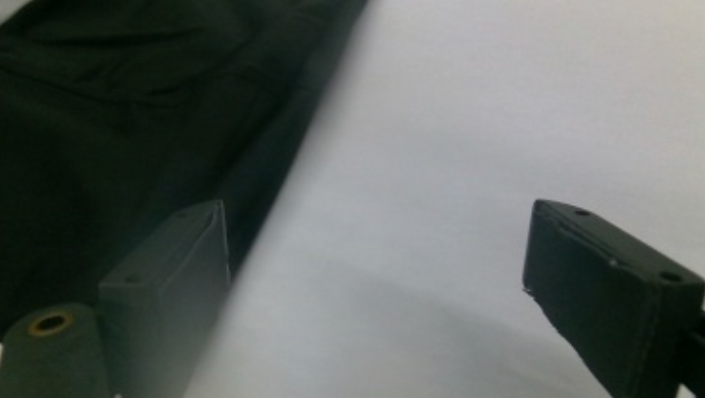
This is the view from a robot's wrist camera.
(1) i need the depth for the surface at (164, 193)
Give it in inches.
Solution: 6.5 inches
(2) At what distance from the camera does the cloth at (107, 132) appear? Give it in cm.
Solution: 19.0 centimetres
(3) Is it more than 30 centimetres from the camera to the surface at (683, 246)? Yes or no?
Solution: no
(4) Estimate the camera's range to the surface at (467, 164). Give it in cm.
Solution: 16.5 centimetres
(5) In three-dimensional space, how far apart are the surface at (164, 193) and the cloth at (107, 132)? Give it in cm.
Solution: 5.5 centimetres
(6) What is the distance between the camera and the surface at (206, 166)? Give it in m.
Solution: 0.171 metres
